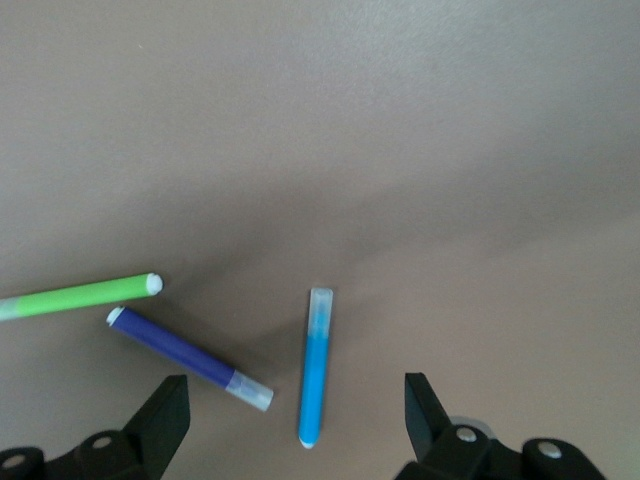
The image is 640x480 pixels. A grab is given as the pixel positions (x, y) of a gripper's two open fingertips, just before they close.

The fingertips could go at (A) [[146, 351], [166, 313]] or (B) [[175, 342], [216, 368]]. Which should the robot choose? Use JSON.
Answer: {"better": "A", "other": "too_narrow"}

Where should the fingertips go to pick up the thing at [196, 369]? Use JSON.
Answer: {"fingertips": [[183, 372], [208, 338]]}

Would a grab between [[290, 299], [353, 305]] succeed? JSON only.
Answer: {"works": false, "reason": "slips"}

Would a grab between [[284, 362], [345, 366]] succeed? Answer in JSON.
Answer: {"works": true}

